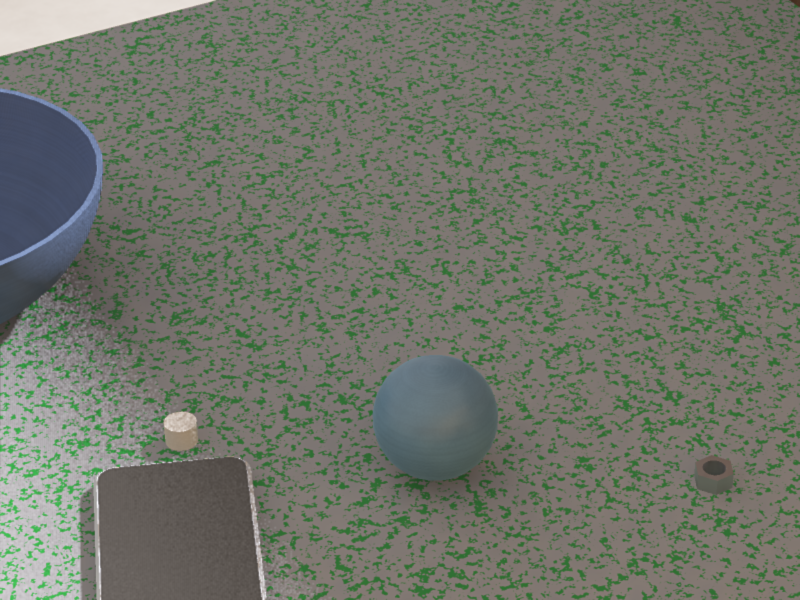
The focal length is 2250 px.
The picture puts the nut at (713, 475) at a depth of 101.0 cm.
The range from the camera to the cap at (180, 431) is 103.8 cm.
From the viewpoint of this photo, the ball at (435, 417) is 98.7 cm away.
